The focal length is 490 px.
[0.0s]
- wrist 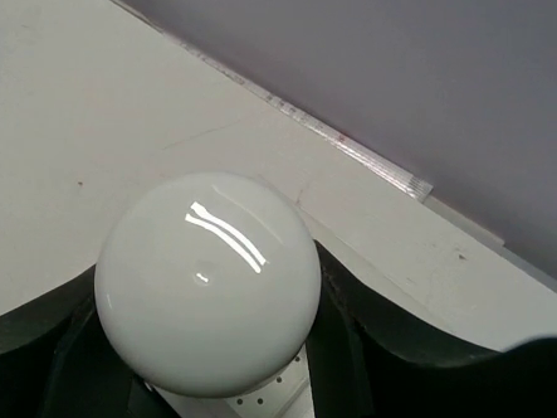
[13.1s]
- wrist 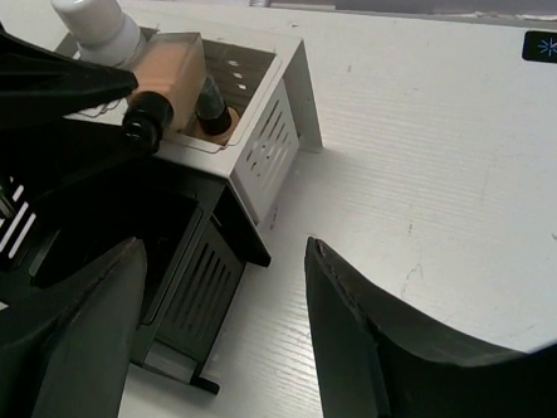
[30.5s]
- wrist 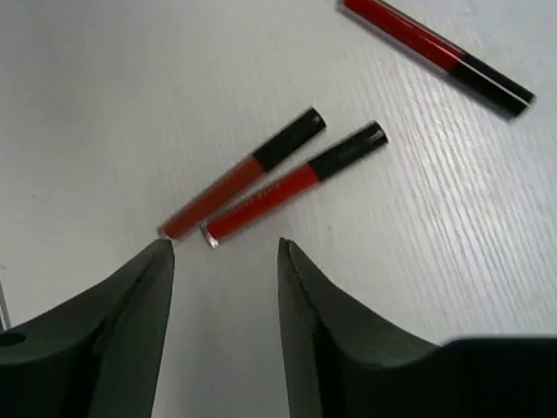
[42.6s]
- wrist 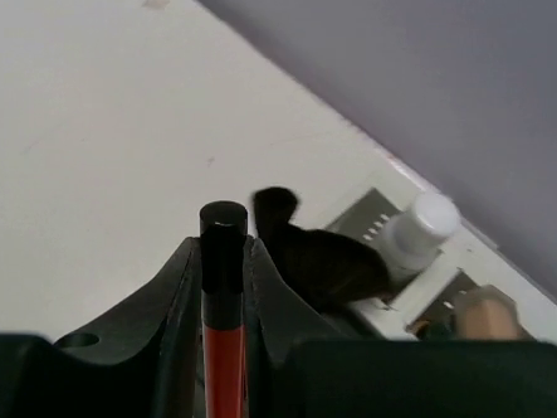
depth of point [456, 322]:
0.369 metres
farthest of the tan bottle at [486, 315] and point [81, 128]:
point [81, 128]
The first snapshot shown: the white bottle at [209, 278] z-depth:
0.084 metres
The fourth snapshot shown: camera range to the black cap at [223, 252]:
0.134 metres
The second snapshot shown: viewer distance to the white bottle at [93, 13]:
0.289 metres
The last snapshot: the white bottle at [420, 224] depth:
0.337 metres
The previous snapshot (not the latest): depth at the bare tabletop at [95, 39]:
0.275 metres
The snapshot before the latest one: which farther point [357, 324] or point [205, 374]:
point [205, 374]
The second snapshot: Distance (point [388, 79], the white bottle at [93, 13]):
0.259 metres
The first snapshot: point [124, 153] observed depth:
0.401 metres
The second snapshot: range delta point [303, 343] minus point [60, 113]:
0.133 metres
